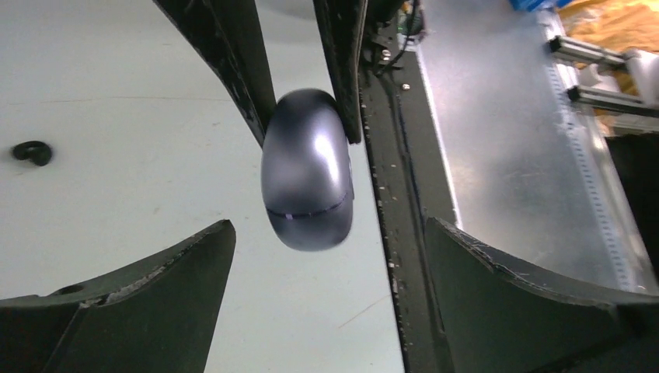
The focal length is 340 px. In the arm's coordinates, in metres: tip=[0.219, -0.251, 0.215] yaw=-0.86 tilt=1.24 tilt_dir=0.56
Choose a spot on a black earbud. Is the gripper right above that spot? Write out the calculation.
Black earbud: pixel (33, 151)
Going straight down, the gripper lands at: (249, 272)
Error right in the picture ≈ -0.191 m
Error up in the picture ≈ 0.092 m
Picture right, in the arm's axes = (cos(yaw), sin(yaw)) = (cos(-0.86), sin(-0.86)) = (0.652, -0.758)
Picture up, in the arm's axes = (-sin(yaw), cos(yaw)) = (0.758, 0.652)
Move = error right × picture right + error up × picture up = -0.191 × (0.652, -0.758) + 0.092 × (0.758, 0.652) = (-0.055, 0.205) m
Goal = tip + move = (0.219, -0.251) + (-0.055, 0.205) = (0.164, -0.046) m
Length of the move = √((-0.055)² + 0.205²) = 0.212 m
Lined up (within 0.02 m)? 0.212 ≥ 0.02, so no
